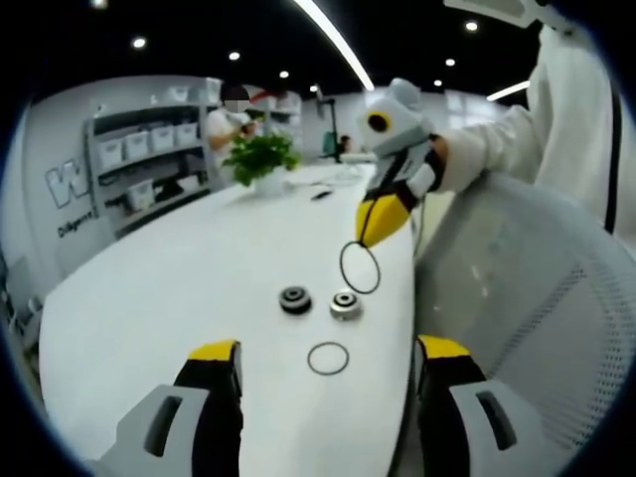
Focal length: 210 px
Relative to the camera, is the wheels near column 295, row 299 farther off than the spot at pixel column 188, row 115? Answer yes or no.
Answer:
No.
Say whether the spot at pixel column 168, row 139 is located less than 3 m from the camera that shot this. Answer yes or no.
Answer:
Yes.
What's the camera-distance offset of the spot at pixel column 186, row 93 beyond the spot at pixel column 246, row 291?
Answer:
1.3 m.
